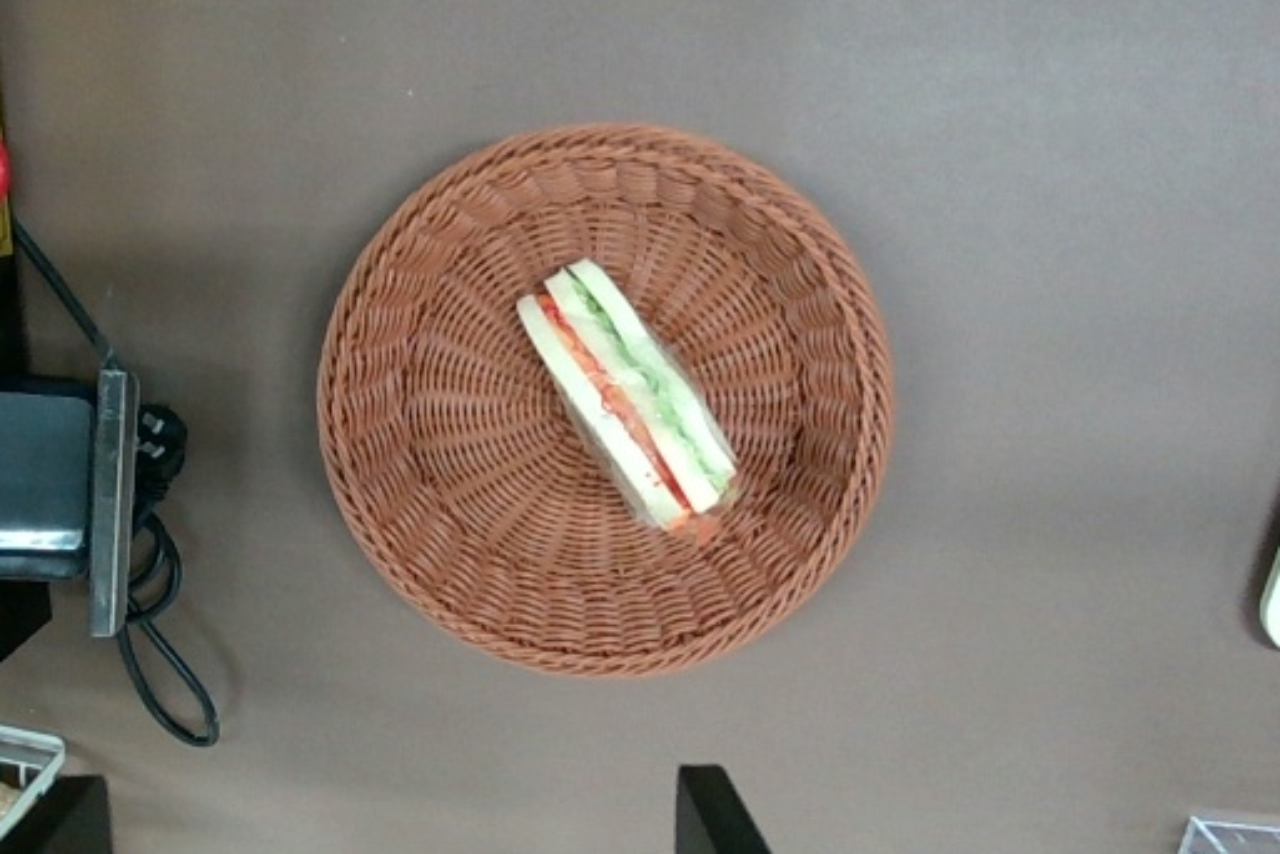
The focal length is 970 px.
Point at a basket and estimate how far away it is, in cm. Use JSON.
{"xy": [430, 473], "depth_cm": 56.0}
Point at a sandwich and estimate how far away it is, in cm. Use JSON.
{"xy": [622, 398], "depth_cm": 44.2}
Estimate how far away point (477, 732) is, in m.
0.628
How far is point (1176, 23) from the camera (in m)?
0.468
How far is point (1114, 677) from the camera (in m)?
0.576
